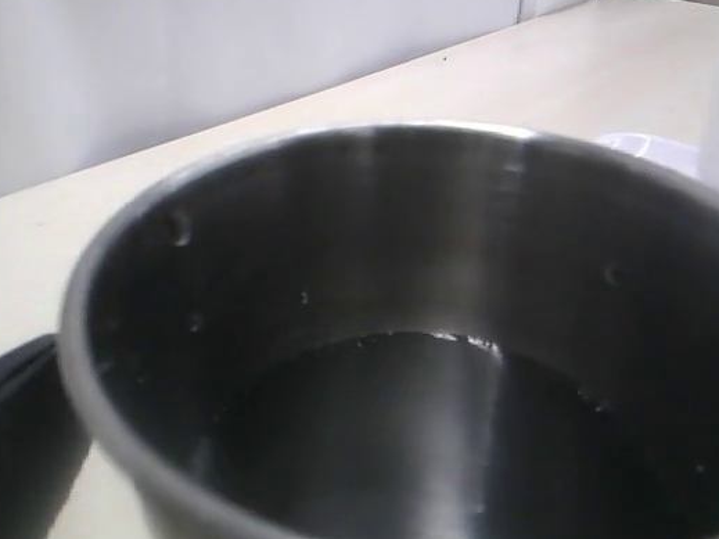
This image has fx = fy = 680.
Farther one, pixel x=100, y=74 or pixel x=513, y=81?
pixel x=513, y=81

Compare pixel x=342, y=111 with pixel x=122, y=85: which one is closer to the camera?
pixel x=122, y=85

Checking: how far is pixel x=7, y=21 from my camera right now?
about 37.4 centimeters

Does pixel x=165, y=13 appear closer to the camera than pixel x=270, y=90 in this picture?
yes

